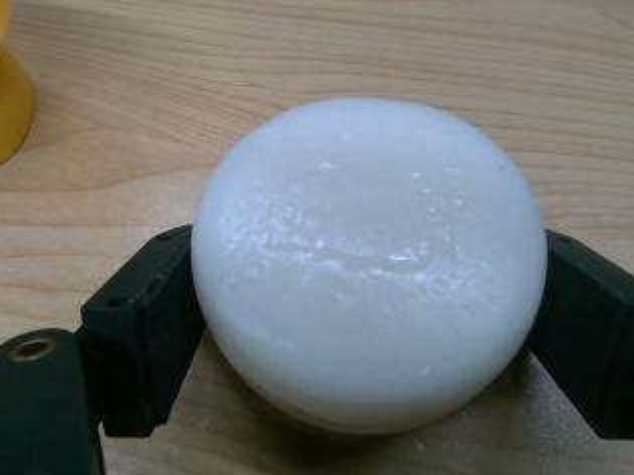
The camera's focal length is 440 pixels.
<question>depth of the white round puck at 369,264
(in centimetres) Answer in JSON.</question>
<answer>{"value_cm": 6.9}</answer>
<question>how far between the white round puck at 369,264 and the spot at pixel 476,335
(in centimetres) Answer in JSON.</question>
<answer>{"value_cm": 1.9}</answer>
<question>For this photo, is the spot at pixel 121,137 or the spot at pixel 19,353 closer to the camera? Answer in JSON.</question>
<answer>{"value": "spot at pixel 19,353"}</answer>
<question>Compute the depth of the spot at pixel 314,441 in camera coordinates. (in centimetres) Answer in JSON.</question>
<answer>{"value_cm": 9.2}</answer>
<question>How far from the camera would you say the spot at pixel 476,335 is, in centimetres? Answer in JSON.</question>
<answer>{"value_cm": 6.5}</answer>
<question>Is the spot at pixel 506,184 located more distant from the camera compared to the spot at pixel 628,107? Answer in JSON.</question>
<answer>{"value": false}</answer>
